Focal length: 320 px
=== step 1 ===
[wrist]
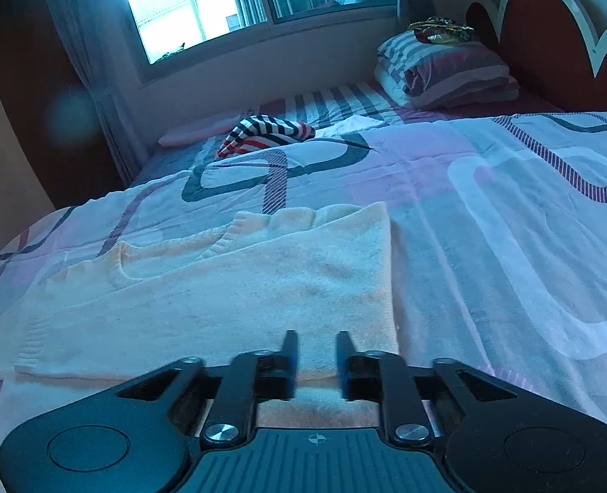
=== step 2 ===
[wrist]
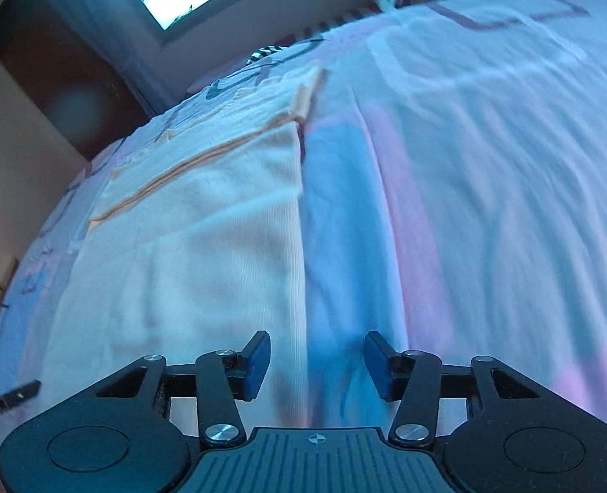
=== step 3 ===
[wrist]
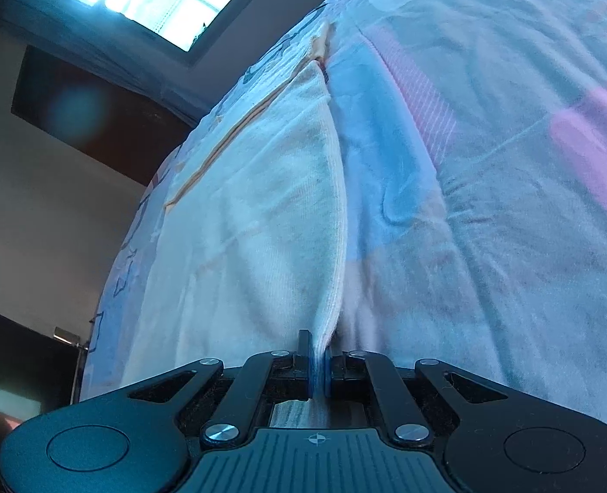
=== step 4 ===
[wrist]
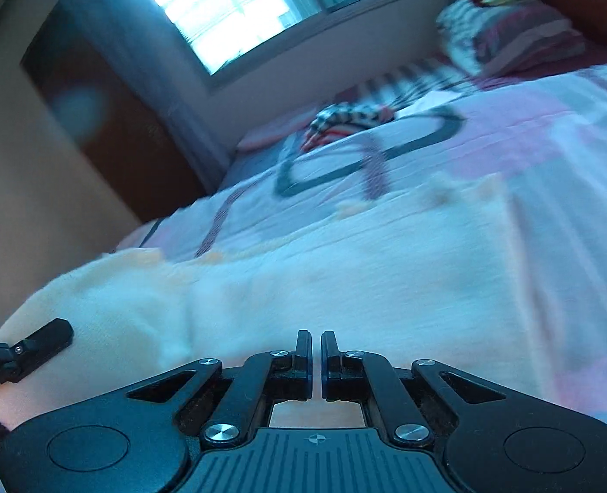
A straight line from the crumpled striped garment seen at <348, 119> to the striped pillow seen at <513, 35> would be 78.4cm long.
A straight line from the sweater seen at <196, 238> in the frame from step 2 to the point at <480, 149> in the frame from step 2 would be 24.1cm long.
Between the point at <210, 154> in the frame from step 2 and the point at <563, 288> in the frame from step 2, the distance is 36.9cm.
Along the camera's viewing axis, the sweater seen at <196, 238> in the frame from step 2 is 27.6cm out.
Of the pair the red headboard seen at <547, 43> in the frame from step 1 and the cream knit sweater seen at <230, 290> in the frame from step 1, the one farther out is the red headboard.
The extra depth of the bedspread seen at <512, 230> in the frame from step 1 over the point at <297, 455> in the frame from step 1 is 17.9cm.
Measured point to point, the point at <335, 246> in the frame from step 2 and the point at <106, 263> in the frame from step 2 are 29.2cm apart.
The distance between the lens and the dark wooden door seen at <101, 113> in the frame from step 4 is 191.3cm.
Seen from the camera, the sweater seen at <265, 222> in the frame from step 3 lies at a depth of 25.2cm.
